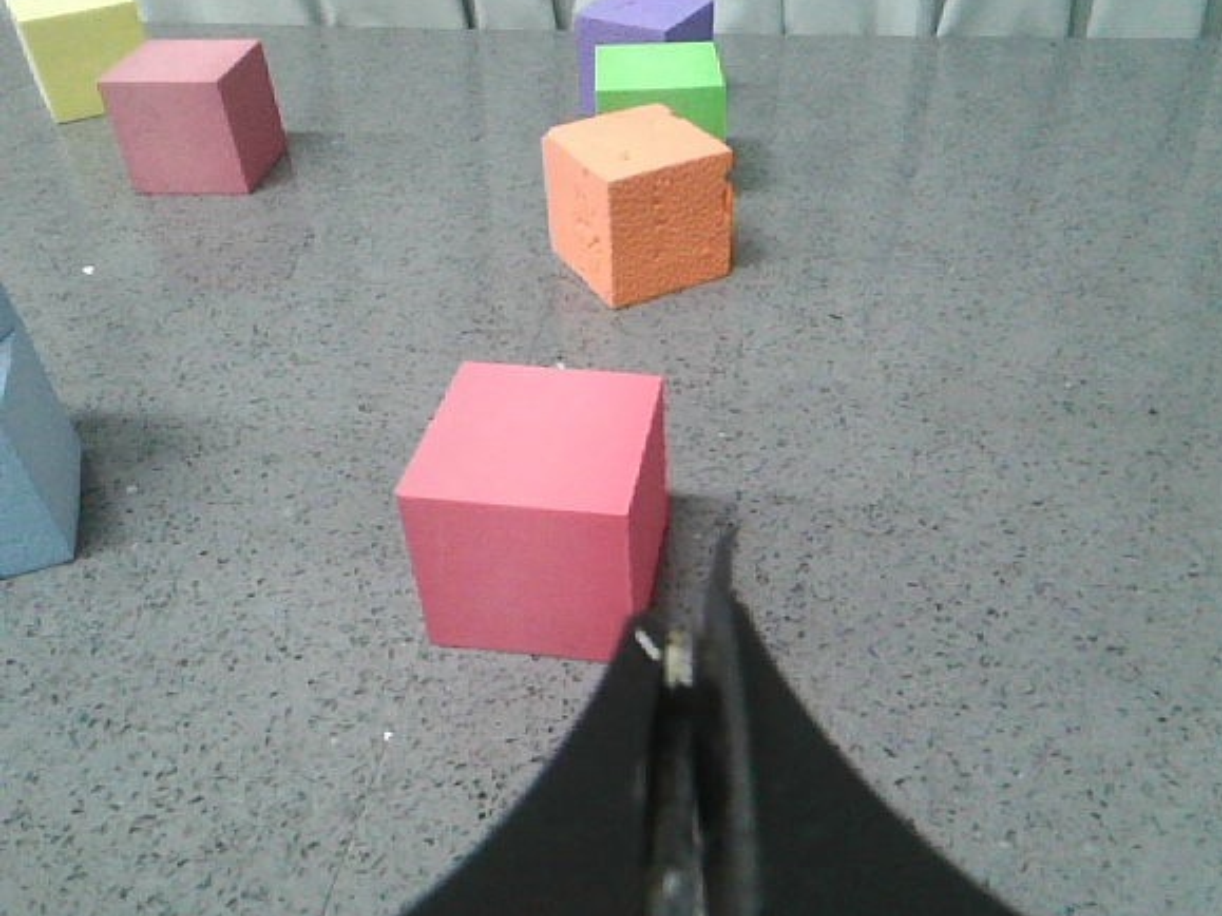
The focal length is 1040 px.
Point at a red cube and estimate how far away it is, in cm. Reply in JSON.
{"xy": [532, 497], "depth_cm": 26.6}
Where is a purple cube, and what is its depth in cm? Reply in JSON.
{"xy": [629, 11], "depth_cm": 57.9}
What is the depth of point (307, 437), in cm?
38.2
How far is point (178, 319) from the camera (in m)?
0.446
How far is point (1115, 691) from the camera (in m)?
0.287
